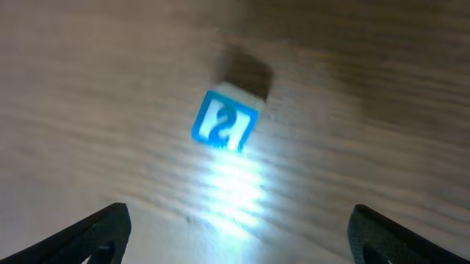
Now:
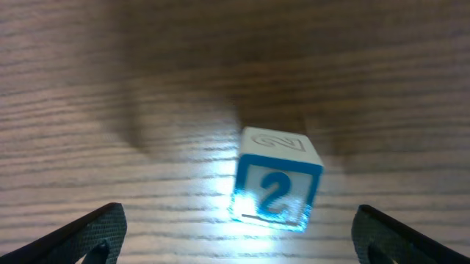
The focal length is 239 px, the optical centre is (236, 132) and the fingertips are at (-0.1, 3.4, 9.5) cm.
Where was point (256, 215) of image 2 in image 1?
[209, 137]
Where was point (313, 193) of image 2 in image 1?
[250, 130]
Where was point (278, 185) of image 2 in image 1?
[227, 118]
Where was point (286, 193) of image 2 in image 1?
[231, 125]
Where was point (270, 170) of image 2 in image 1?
[224, 106]
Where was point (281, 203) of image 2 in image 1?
[226, 132]
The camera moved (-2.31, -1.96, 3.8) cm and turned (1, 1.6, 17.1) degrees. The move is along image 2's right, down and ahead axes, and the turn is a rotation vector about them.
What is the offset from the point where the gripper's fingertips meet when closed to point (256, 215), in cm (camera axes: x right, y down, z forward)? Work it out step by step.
In image 1: (209, 137)
Lens distortion: small
Without the rotation = (209, 137) rotated by (-1, -1.6, -17.1) degrees = (206, 150)
Disparity in y = 150 - 215 = -65 px
Pixels from centre = 150 - 132 = 18 px
Depth = (focal length * move down - pixels from centre * move ahead) / disparity = (239 * (-1.96) - 18 * 3.8) / (-65) = (-468.44 - 68.4) / (-65) = -536.84 / (-65) = 8.3 cm
Right of the camera = (x - centre x) * depth / focal length = (256 - 236) * 8.3 / 239 = 0.7 cm
Down from the camera = (y - centre y) * depth / focal length = (215 - 132) * 8.3 / 239 = 2.9 cm
From the fingertips = (right, down, depth) - fingertips = (0.7, 2.9, 8.3) - (-0.1, 3.4, 9.5) = (0.8, -0.5, -1.2) cm
Would the fingertips close on that exact spot? maybe
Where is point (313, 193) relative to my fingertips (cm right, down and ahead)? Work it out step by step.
In image 1: (250, 130)
Lens distortion: small
Without the rotation = (250, 130) rotated by (-1, -1.6, -17.1) degrees = (243, 131)
Disparity in x = 243 - 313 = -70 px
Pixels from centre = 243 - 236 = 7 px
Depth = (focal length * move right - pixels from centre * move ahead) / disparity = (239 * (-2.31) - 7 * 3.8) / (-70) = (-552.09 - 26.6) / (-70) = -578.69 / (-70) = 8.3 cm
Right of the camera = (x - centre x) * depth / focal length = (313 - 236) * 8.3 / 239 = 2.7 cm
Down from the camera = (y - centre y) * depth / focal length = (193 - 132) * 8.3 / 239 = 2.1 cm
From the fingertips = (right, down, depth) - fingertips = (2.7, 2.1, 8.3) - (-0.1, 3.4, 9.5) = (2.8, -1.3, -1.2) cm
Would the fingertips close on that exact spot? maybe
